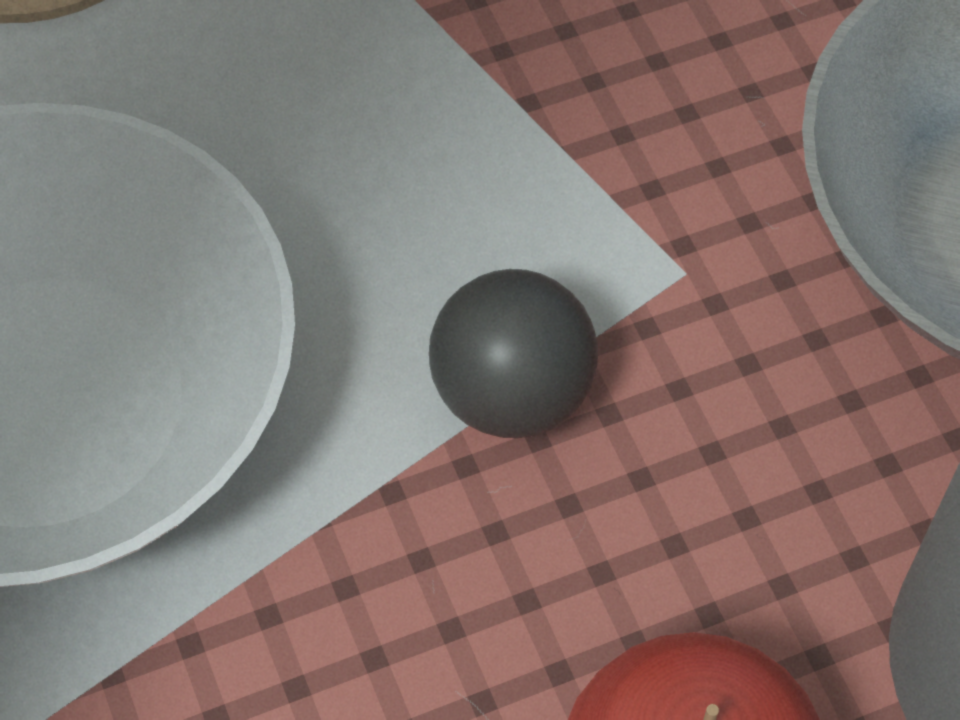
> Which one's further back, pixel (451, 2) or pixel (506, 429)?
Of pixel (451, 2) and pixel (506, 429), the more distant from the viewpoint is pixel (451, 2).
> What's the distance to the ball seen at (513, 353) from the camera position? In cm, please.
The ball seen at (513, 353) is at a depth of 48.9 cm.
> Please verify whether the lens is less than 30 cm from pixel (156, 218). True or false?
false
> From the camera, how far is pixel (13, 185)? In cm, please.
In this image, the depth of pixel (13, 185) is roughly 53.4 cm.
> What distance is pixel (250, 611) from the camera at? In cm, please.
The distance between the lens and pixel (250, 611) is 49.8 cm.
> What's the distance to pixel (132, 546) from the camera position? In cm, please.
In this image, the depth of pixel (132, 546) is roughly 46.3 cm.
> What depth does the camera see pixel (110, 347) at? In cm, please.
Measured from the camera, pixel (110, 347) is 53.1 cm away.
